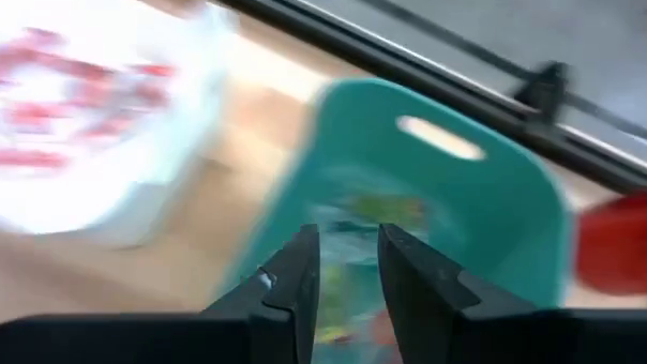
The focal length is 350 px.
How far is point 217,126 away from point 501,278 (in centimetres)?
20.5

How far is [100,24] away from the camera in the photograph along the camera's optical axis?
0.758ft

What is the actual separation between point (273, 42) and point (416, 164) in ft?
0.514

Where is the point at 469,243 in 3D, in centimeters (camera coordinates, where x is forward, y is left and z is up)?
(23.3, -9.8, -4.1)

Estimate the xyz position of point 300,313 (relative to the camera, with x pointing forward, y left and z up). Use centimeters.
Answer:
(6.1, 0.4, -2.3)

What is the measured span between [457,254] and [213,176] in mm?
174

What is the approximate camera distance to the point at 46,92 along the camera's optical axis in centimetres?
22.8

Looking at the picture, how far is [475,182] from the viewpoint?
210 mm

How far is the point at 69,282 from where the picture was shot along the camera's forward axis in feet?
0.656

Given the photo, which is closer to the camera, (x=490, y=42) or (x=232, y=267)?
(x=232, y=267)

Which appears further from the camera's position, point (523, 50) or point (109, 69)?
point (523, 50)

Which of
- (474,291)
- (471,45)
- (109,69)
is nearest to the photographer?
(474,291)

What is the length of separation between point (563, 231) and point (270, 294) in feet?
0.563

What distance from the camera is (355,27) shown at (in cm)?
28.3

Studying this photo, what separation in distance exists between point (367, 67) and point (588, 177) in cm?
20.1

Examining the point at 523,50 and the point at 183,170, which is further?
the point at 523,50

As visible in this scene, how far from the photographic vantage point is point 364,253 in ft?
0.716

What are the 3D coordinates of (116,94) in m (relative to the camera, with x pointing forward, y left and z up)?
(0.227, 0.136, 0.057)

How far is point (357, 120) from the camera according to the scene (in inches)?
7.95

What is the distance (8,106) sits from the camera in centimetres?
22.2

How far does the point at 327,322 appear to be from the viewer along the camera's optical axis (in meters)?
0.199

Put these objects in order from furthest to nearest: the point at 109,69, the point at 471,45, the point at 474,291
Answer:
1. the point at 471,45
2. the point at 109,69
3. the point at 474,291

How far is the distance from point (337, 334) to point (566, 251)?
0.126 metres
